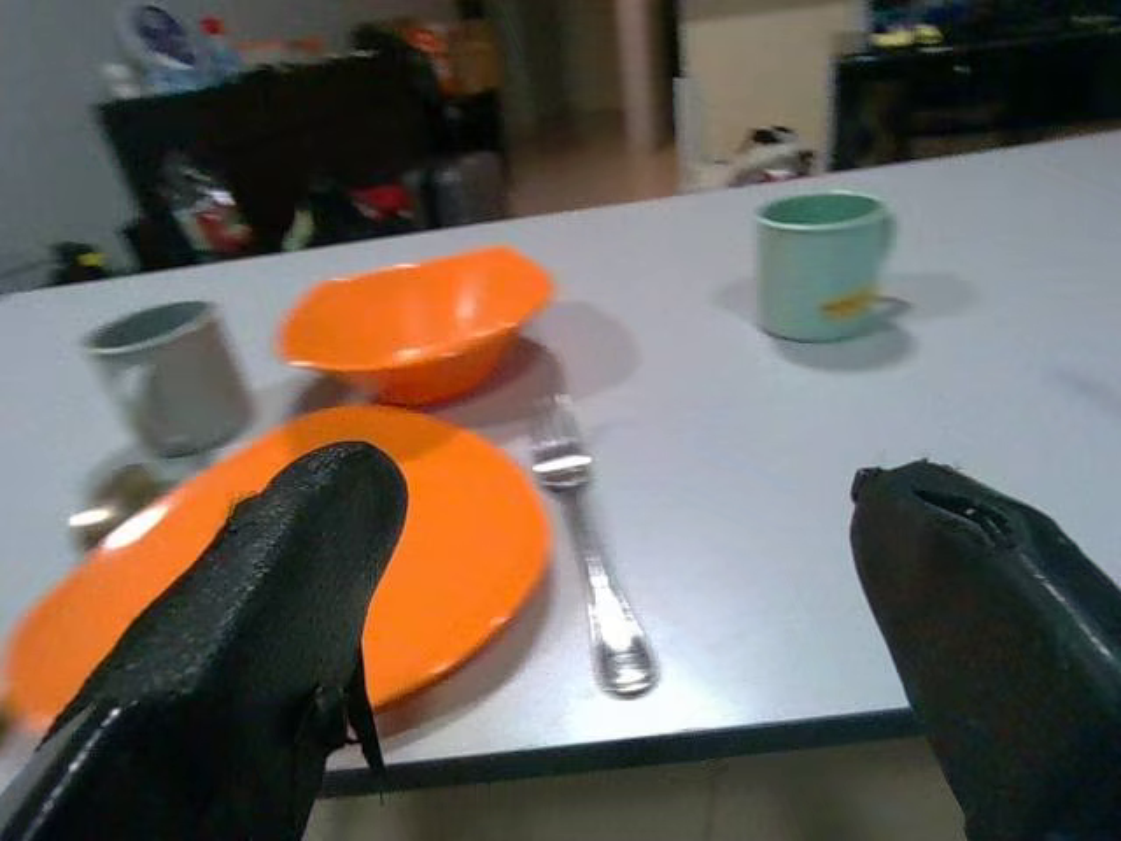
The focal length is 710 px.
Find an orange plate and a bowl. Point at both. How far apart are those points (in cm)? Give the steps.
Orange plate: at (487, 565), depth ≈ 31.1 cm
Bowl: at (414, 333), depth ≈ 53.3 cm
Difference across the image ≈ 15.1 cm
Depth difference = 53.3 - 31.1 = 22.2 cm
Total distance = sqrt(difference across the image^2 + depth difference^2) = sqrt(15.1^2 + 22.2^2) = 26.8 cm
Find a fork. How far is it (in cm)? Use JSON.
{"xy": [563, 459], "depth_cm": 39.0}
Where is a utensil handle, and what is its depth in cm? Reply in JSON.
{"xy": [620, 649], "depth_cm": 27.8}
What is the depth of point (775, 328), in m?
0.481
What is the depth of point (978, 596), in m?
0.073
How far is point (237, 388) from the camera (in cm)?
46.5
